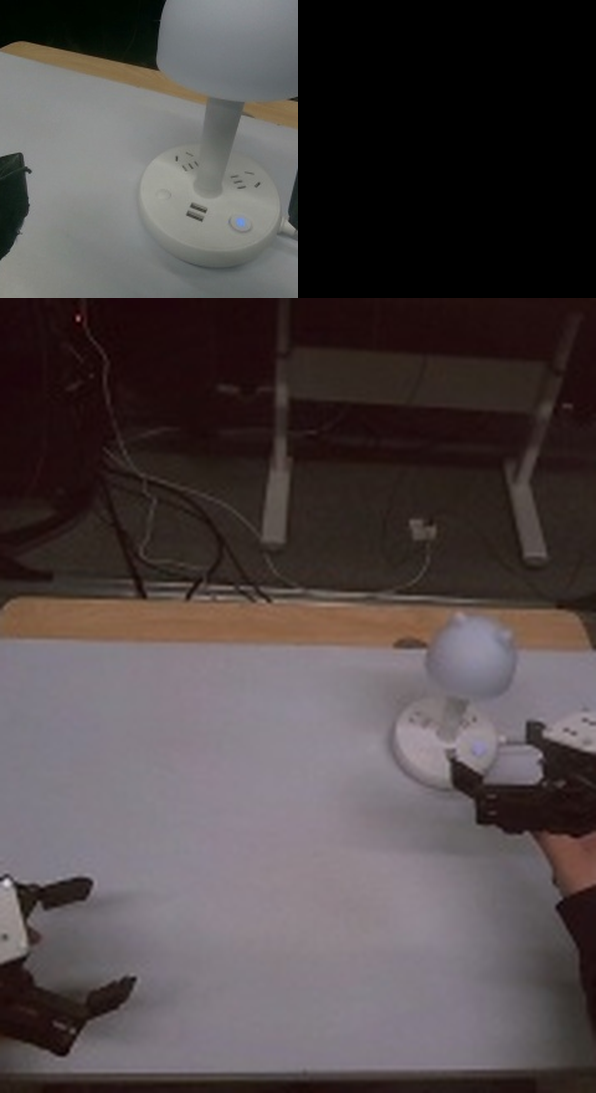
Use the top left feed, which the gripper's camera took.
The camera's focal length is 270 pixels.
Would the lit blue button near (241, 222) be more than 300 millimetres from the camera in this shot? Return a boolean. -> false
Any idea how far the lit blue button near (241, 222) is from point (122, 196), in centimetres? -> 11.1 centimetres
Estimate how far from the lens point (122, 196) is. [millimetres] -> 264 millimetres
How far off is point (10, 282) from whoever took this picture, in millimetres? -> 202 millimetres
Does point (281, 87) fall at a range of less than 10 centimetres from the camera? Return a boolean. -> false
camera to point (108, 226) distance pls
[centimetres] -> 23.9 centimetres
